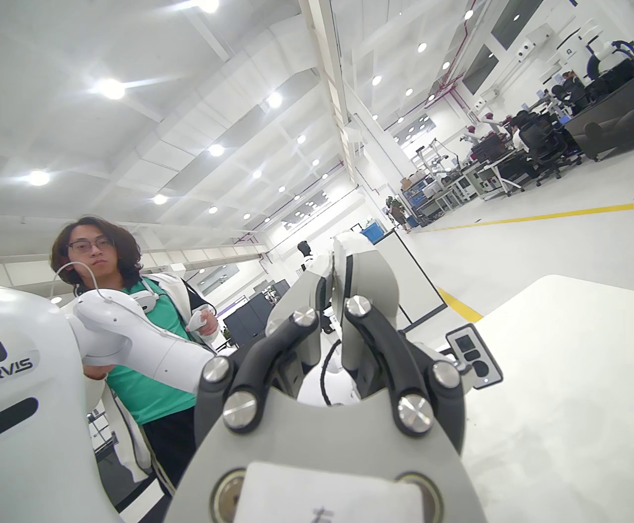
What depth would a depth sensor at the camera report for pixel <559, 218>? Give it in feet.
7.8 ft

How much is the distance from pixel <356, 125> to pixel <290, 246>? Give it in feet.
10.8 ft

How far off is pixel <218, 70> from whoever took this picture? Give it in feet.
9.2 ft

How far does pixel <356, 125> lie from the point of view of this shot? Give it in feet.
17.3 ft

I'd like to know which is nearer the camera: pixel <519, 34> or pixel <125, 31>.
pixel <125, 31>

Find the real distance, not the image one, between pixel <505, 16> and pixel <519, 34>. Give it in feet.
1.8 ft

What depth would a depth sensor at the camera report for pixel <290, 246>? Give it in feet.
20.3 ft

